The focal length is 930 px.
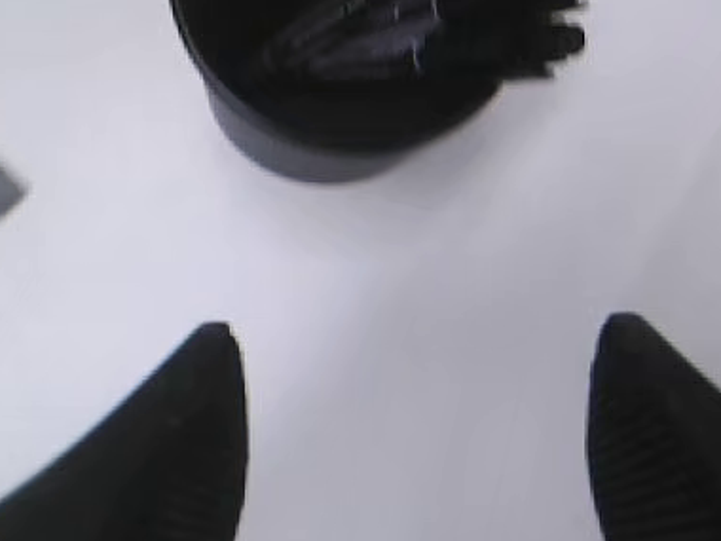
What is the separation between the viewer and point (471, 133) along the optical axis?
307mm

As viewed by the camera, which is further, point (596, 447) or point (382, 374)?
point (382, 374)

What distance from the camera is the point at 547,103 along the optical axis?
30.9 centimetres

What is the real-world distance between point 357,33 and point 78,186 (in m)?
0.113

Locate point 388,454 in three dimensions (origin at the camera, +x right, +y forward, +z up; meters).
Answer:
(0.009, 0.306, -0.059)

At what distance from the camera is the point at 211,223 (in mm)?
298

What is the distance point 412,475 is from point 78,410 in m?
0.105

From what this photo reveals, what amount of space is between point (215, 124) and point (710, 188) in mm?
170

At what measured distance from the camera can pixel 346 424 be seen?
0.998ft

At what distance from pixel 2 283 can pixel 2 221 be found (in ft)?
0.062

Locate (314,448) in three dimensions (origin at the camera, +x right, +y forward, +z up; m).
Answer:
(-0.014, 0.303, -0.056)

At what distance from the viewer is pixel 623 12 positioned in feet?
1.020

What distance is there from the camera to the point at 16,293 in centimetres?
29.3

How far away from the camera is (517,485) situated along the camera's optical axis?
311 mm

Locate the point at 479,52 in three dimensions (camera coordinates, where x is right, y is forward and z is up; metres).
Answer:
(0.026, 0.203, 0.049)

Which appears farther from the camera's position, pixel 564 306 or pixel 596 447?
pixel 564 306

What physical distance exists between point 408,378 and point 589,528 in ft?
0.260

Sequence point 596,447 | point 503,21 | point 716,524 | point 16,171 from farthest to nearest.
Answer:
point 16,171 → point 503,21 → point 596,447 → point 716,524

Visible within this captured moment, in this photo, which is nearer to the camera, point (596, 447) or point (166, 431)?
point (166, 431)

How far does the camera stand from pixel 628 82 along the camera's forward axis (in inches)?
12.26

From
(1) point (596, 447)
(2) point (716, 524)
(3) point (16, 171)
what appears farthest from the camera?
(3) point (16, 171)

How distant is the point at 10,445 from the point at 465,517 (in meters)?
0.142

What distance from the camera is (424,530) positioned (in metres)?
0.308
